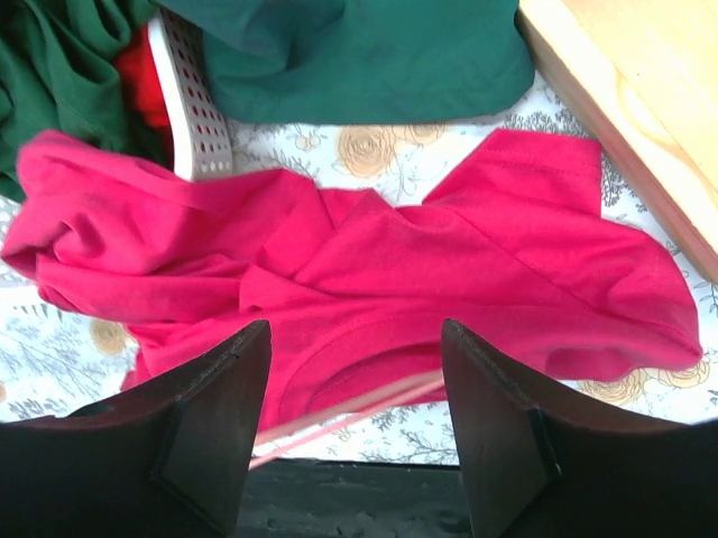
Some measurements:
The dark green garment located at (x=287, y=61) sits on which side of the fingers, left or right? Left
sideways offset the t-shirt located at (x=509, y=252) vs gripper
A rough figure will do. Right 9 cm
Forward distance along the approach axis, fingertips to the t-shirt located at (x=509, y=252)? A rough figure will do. 10 cm
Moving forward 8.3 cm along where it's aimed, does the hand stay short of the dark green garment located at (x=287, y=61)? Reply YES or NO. YES
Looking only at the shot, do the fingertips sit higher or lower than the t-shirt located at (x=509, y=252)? Lower
